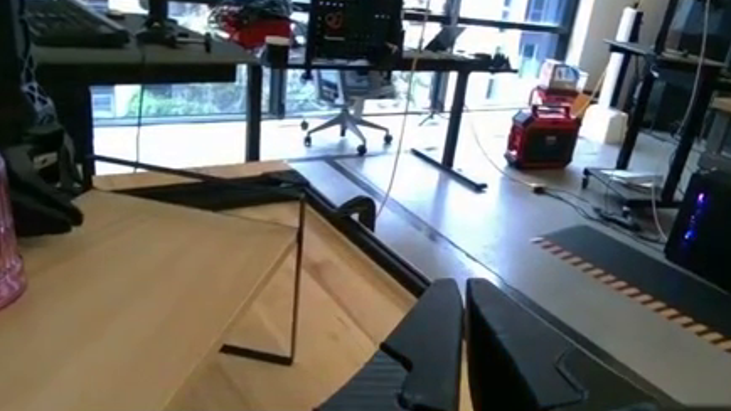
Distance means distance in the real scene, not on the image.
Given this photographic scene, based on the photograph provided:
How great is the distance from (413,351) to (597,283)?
2662 millimetres

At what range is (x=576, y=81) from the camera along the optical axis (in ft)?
16.413

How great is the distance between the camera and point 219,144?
136.16 inches

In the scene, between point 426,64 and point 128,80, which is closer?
point 128,80

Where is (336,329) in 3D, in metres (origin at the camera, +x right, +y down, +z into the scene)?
(-0.031, 0.135, 0.602)

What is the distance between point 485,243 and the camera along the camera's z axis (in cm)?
275.9

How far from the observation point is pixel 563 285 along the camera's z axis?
95.91 inches

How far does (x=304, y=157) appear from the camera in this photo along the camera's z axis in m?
3.620

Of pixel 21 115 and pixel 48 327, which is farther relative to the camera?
pixel 21 115

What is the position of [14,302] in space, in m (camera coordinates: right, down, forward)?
(-0.217, 0.060, 0.356)

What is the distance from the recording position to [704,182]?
262.3 cm

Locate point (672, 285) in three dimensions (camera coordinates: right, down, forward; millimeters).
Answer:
(1494, 389, 2529)

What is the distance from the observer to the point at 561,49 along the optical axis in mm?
5199

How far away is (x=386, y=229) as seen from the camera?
2.799m

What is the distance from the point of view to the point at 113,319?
35.1cm

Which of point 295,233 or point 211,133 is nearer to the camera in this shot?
point 295,233

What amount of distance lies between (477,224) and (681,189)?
1.442m

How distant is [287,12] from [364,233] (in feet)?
7.043

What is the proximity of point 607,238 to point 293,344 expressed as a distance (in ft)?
9.156

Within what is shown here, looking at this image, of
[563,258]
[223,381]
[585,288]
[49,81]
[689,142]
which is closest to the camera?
[223,381]

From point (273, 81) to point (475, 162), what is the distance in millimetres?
1548

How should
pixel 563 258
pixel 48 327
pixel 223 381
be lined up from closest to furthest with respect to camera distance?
pixel 48 327, pixel 223 381, pixel 563 258

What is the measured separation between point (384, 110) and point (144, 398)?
4.052 m
